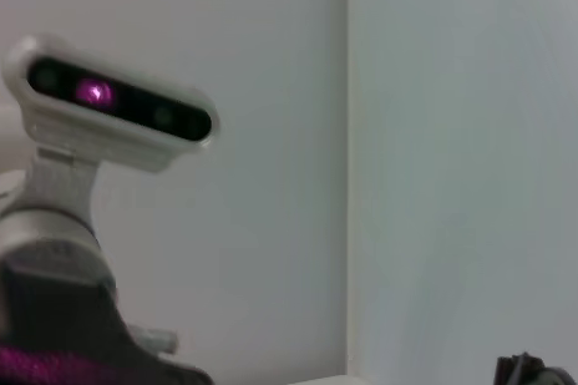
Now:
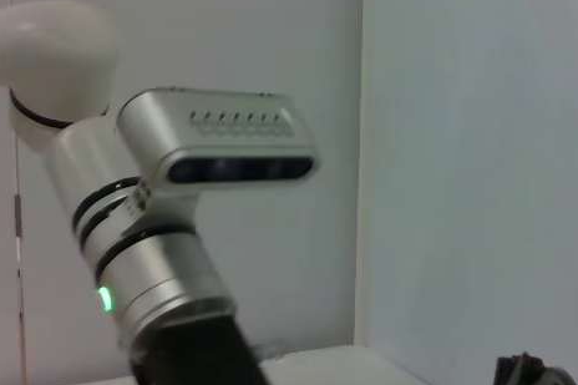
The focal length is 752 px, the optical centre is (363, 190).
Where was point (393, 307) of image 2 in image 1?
[383, 334]
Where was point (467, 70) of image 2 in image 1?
[449, 90]
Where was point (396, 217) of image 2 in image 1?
[383, 242]
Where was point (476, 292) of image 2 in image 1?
[467, 317]
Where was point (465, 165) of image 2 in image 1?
[450, 187]
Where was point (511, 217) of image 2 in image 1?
[499, 240]
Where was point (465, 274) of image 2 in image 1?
[455, 300]
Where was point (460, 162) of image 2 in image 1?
[445, 184]
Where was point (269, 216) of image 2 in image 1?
[253, 245]
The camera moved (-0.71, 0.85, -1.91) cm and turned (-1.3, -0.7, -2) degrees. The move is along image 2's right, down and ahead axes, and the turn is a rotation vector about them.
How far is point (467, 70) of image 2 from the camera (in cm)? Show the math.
In image 1: (449, 90)
Lens distortion: small
Without the rotation = (449, 90) rotated by (1.3, 0.7, 2) degrees = (462, 76)
Parallax in y = 76 - 70 = 6 px, too small to triangulate
Depth ≈ 70.1 cm
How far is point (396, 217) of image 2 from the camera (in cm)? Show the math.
In image 1: (383, 242)
Lens distortion: small
Without the rotation = (383, 242) rotated by (1.3, 0.7, 2) degrees = (391, 226)
Parallax in y = 226 - 217 = 9 px, too small to triangulate
Depth ≈ 81.8 cm
